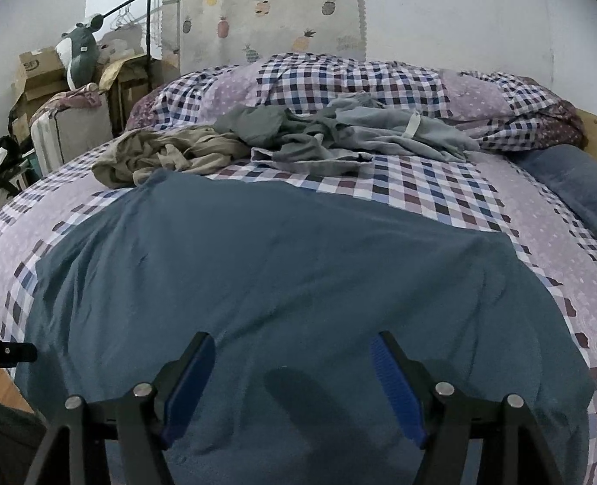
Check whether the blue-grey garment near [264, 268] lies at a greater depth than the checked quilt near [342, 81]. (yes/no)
no
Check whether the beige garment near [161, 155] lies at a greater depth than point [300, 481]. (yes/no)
yes
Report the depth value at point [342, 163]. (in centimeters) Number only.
38.7
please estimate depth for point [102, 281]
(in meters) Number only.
0.190
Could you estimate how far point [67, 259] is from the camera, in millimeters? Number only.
206
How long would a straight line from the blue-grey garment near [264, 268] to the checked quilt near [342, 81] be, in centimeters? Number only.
80.5
